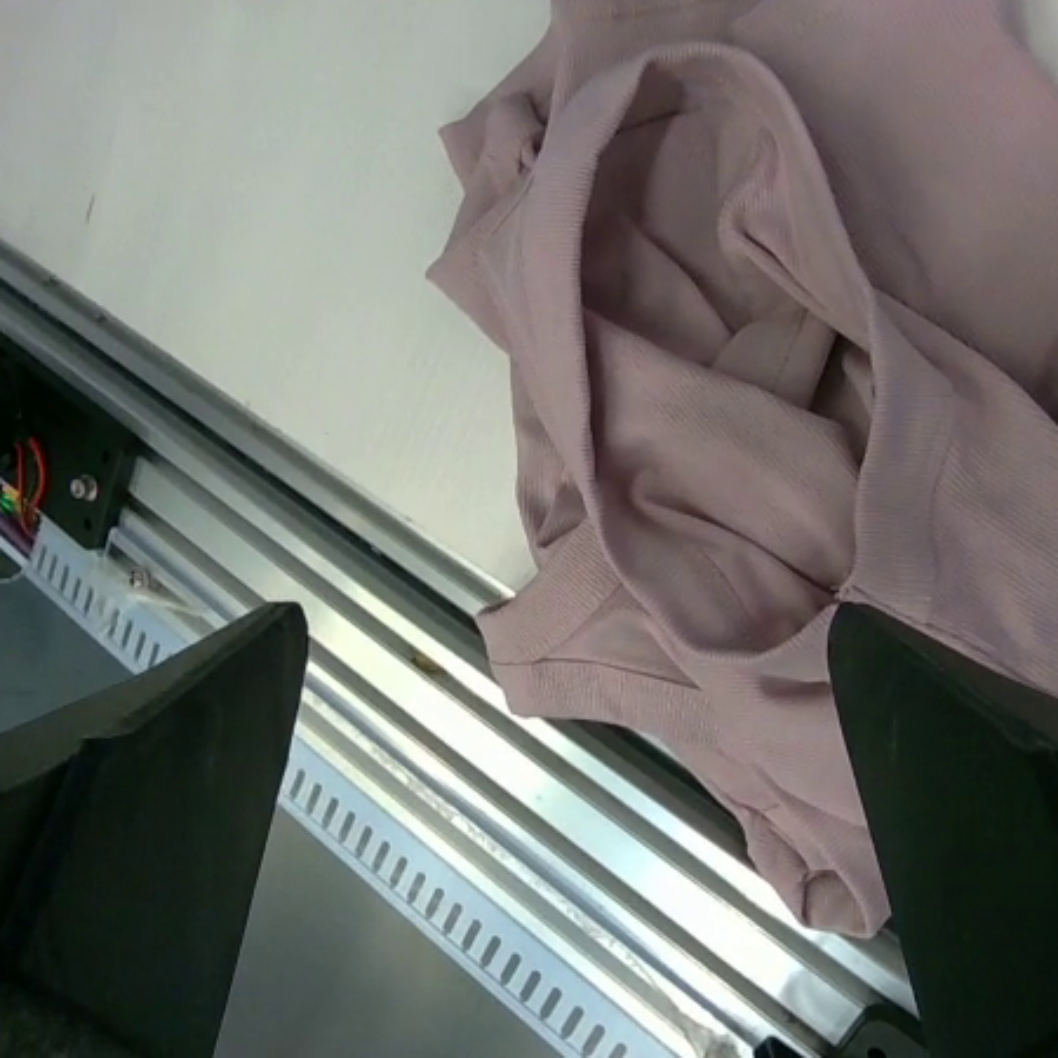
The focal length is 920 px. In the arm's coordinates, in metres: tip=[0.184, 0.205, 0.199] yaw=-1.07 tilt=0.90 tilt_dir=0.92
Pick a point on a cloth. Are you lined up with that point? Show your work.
Cloth: at (788, 245)
Spot straight below the gripper: (791, 536)
Error right in the picture ≈ -0.004 m
Error up in the picture ≈ 0.088 m
Picture right, in the arm's axes = (cos(yaw), sin(yaw)) = (cos(-1.07), sin(-1.07)) = (0.480, -0.877)
Picture up, in the arm's axes = (-sin(yaw), cos(yaw)) = (0.877, 0.480)
Move = error right · picture right + error up · picture up = -0.004 · (0.480, -0.877) + 0.088 · (0.877, 0.480) = (0.075, 0.046) m
Target = tip + move = (0.184, 0.205) + (0.075, 0.046) = (0.259, 0.251) m
Length of the move = √(0.075² + 0.046²) = 0.088 m
Lined up (within 0.02 m)? 0.088 ≥ 0.02, so no
